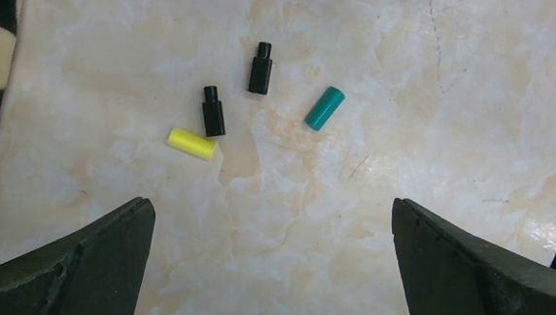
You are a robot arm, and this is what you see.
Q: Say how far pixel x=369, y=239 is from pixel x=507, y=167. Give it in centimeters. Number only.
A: 11.2
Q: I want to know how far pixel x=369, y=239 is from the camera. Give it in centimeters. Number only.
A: 29.9
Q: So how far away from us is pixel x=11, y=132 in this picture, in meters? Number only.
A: 0.278
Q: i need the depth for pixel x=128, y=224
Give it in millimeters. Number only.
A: 123
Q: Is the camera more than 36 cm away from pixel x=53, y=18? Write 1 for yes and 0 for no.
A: 0
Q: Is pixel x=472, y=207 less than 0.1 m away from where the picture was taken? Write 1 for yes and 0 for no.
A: 0
